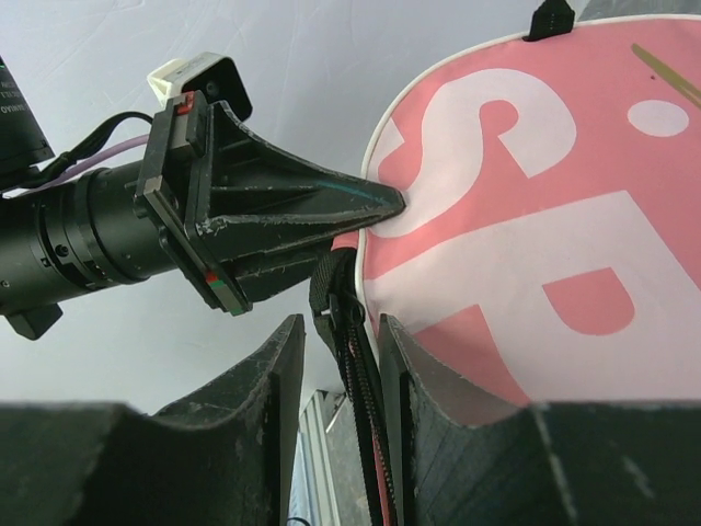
Which is more close to camera, the bag seen at <526, 219> or the point at <315, 149>?
=> The bag seen at <526, 219>
Which is more close to camera, the point at <359, 507> or the point at <620, 111>?
=> The point at <620, 111>
Which is more close to camera, the point at <336, 61> or the point at <382, 335>?
=> The point at <382, 335>
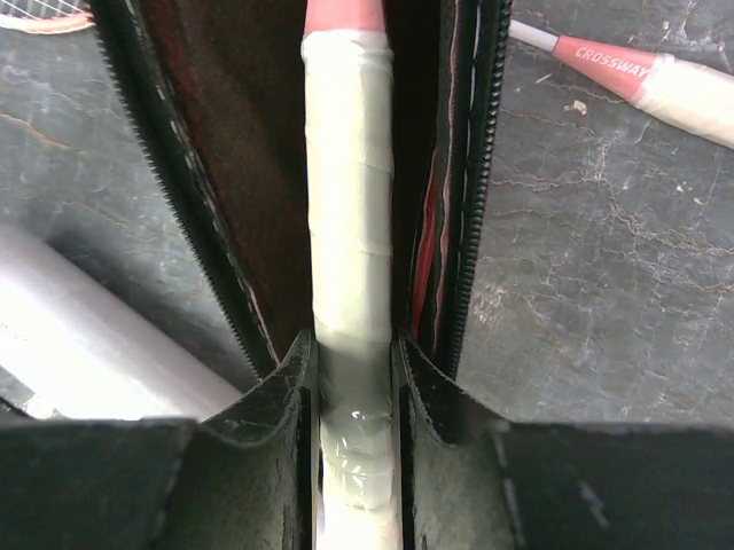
Which is more close to camera, the point at <29, 72> or the racket seen at <350, 252>?
=> The racket seen at <350, 252>
Which is more close to camera, the point at <257, 31> or the point at <593, 393>?
=> The point at <257, 31>
Which is more close to camera, the point at <17, 272> or the point at <290, 482>?
=> The point at <290, 482>
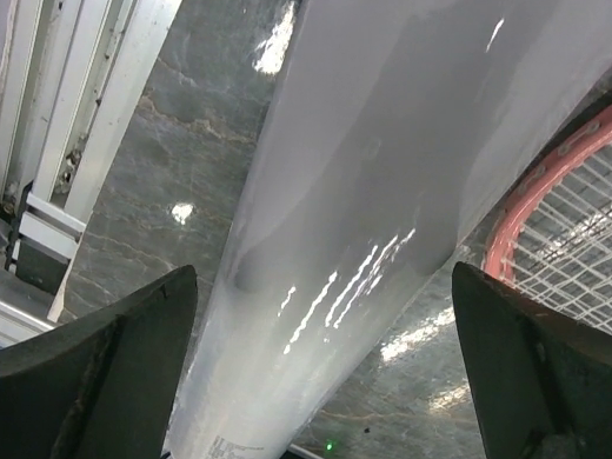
Which is more close to camera, the point at <62, 443> or the point at <519, 406>?
=> The point at <62, 443>
Which is more close to camera, the long white tube seen at <393, 142> or the point at <31, 227>?
=> The long white tube seen at <393, 142>
Which is more close to camera, the point at <232, 387> or the point at <586, 373>?
=> The point at <586, 373>
